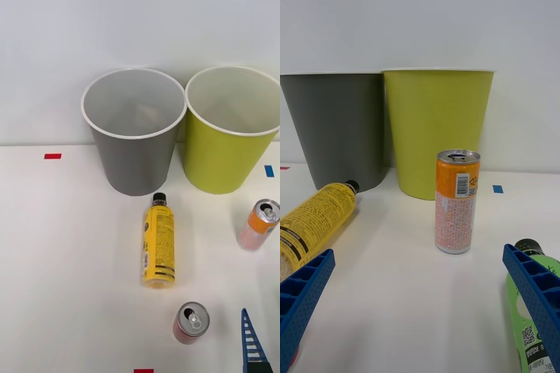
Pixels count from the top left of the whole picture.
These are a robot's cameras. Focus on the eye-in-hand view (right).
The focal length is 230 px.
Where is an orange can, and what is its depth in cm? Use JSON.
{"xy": [456, 204], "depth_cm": 27.4}
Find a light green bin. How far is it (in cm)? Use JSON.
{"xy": [435, 128], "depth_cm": 37.7}
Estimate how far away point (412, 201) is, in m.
0.45
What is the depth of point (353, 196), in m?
0.38
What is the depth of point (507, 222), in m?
0.38
